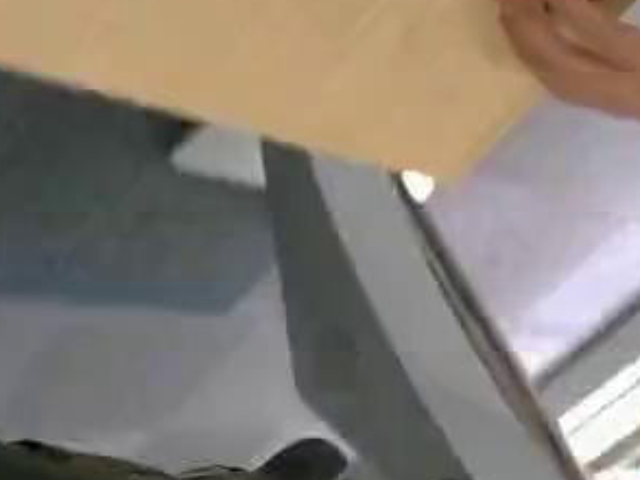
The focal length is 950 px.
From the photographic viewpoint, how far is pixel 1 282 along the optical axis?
1.765m

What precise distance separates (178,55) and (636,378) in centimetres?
330.5

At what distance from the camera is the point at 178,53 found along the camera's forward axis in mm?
481

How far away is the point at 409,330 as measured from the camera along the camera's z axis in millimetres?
1454

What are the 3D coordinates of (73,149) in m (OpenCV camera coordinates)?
(-0.390, -0.144, 1.597)

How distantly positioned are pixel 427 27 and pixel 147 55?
163 mm

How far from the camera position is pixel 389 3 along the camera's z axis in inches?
20.34

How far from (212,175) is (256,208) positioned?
16.0cm

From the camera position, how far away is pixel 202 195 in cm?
182.6

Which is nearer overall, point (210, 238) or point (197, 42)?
point (197, 42)

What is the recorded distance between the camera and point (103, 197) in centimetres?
171.0

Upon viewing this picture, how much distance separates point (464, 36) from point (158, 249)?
139.2 centimetres

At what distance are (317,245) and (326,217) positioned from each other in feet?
0.156

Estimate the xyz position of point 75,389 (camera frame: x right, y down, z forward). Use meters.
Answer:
(-0.527, 0.330, 2.141)

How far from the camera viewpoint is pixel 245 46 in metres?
0.497

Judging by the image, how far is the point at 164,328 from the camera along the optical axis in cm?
212.2

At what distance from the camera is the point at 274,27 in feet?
1.621

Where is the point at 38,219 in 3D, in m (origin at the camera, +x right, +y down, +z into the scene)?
(-0.470, -0.033, 1.683)

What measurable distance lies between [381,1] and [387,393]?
952 mm
